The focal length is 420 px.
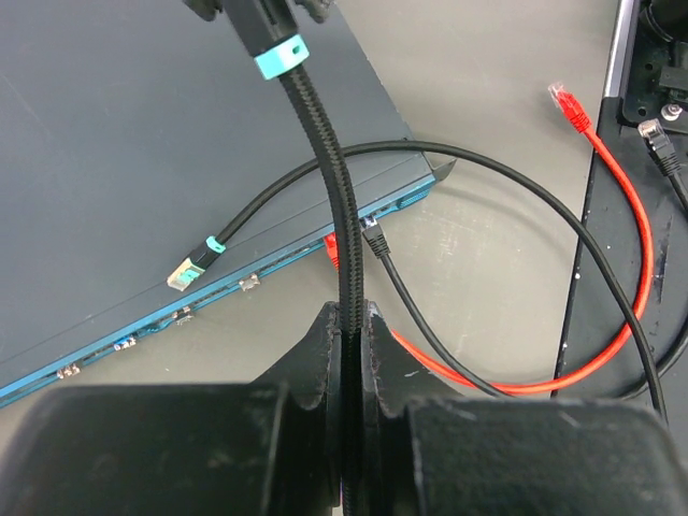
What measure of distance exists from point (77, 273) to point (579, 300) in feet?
1.18

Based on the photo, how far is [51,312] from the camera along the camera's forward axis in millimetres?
279

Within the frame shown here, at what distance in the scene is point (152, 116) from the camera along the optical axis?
301 millimetres

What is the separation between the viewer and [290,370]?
3.44 inches

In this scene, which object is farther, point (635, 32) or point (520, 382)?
point (635, 32)

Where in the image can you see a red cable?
[643,224]

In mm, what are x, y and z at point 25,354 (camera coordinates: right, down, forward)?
(-215, 63, 275)

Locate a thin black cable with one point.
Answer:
(373, 239)

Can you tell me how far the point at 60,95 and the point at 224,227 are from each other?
163mm

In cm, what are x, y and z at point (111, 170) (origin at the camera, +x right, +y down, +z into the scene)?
(-16.9, -6.3, 29.5)

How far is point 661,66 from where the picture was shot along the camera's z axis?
12.93 inches

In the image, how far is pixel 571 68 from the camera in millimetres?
343

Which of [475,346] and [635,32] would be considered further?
[635,32]

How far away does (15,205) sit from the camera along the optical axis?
0.29 metres

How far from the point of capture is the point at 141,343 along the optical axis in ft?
1.03

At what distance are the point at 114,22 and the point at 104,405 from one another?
37.5 cm

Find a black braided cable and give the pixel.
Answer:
(321, 140)

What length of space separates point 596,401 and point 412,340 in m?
0.28

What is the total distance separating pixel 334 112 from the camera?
297 millimetres

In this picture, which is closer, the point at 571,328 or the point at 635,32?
the point at 571,328
